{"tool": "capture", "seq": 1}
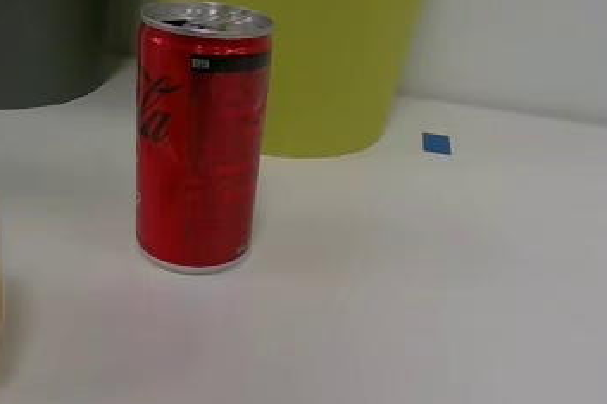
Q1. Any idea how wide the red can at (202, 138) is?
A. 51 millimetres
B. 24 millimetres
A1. A. 51 millimetres

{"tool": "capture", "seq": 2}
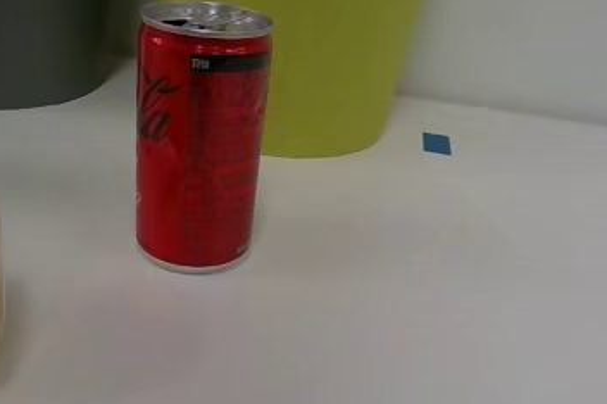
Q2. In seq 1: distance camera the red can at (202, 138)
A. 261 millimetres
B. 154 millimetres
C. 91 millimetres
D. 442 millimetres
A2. A. 261 millimetres

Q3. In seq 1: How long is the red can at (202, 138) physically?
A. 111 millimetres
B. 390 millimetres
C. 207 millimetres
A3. A. 111 millimetres

